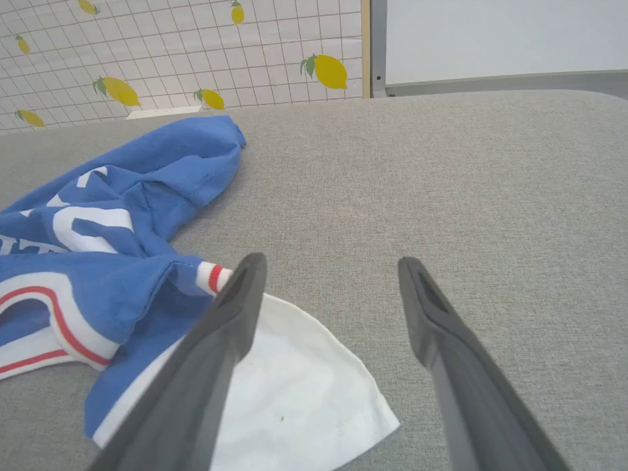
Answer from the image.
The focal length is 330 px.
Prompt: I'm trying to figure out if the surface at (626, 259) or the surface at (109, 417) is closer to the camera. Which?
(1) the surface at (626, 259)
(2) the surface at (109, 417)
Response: 2

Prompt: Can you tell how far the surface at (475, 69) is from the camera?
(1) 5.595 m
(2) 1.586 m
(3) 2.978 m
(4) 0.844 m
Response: 4

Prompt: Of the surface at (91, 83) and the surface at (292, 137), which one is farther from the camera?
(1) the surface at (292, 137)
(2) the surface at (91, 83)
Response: 2

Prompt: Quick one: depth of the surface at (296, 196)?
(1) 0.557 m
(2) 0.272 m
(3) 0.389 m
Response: 2

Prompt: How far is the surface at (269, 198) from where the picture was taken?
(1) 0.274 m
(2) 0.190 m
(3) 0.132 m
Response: 1

